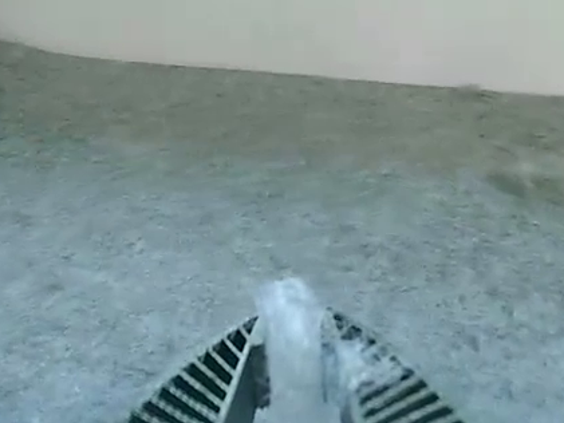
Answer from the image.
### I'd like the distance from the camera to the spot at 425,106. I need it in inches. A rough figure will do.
Approx. 17 inches

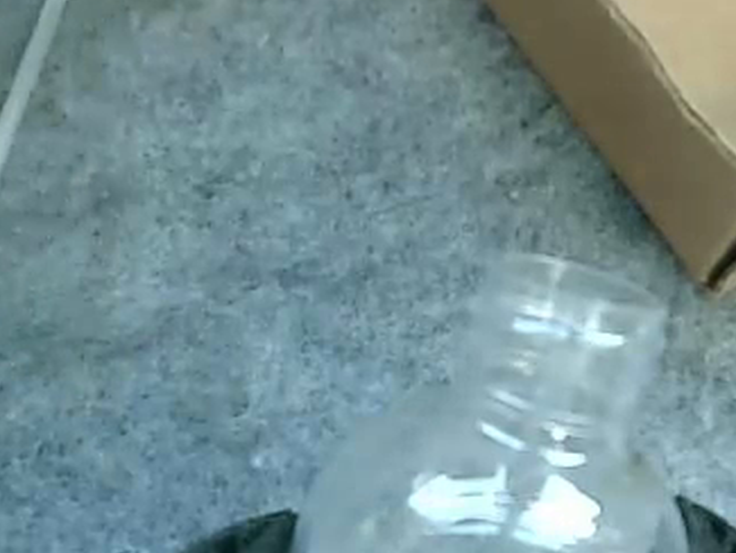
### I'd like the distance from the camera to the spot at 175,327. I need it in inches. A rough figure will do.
Approx. 7 inches

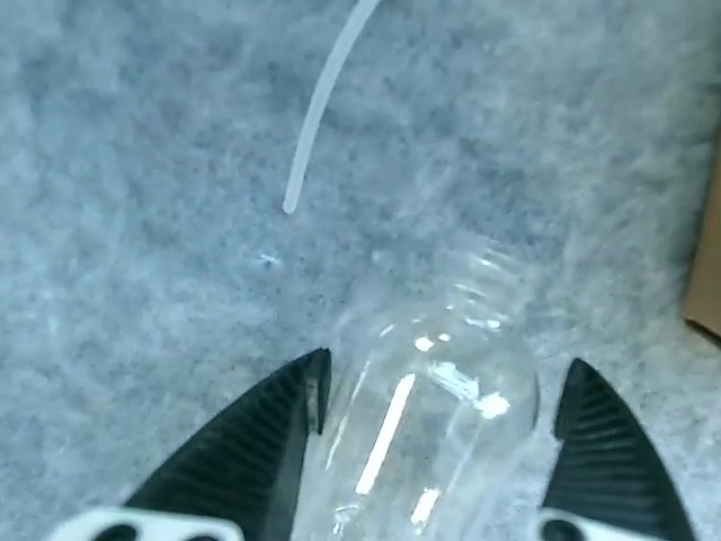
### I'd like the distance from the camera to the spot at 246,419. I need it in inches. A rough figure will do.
Approx. 4 inches

